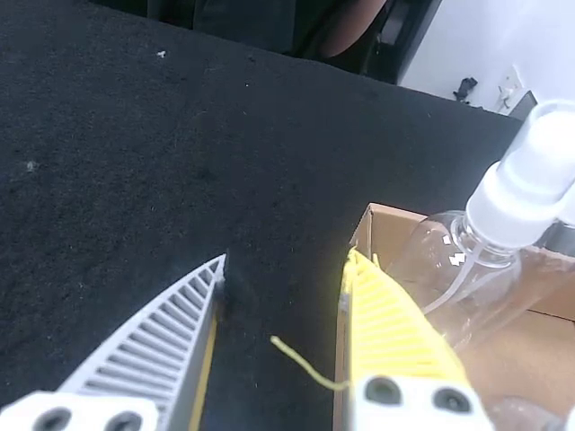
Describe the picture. Two ribbed gripper fingers, one grey and one yellow, reach over a black surface beside an open cardboard box holding clear plastic bottles with white tops.
Tell me if the capped bottle located at (467,260) is farther away than the box located at (364,225). no
How far does the spot at pixel (531,334) lie from the point of view of this shot, in millimeters? 240
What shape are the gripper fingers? Tapered, roughly triangular
The spot at pixel (145,319) vs the spot at pixel (432,130): is the first one farther from the camera? no
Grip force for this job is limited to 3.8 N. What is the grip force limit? The grip force limit is 3.8 N.
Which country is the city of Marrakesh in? Morocco
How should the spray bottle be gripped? Hold it gently around its body so the thin clear plastic isn't crushed.
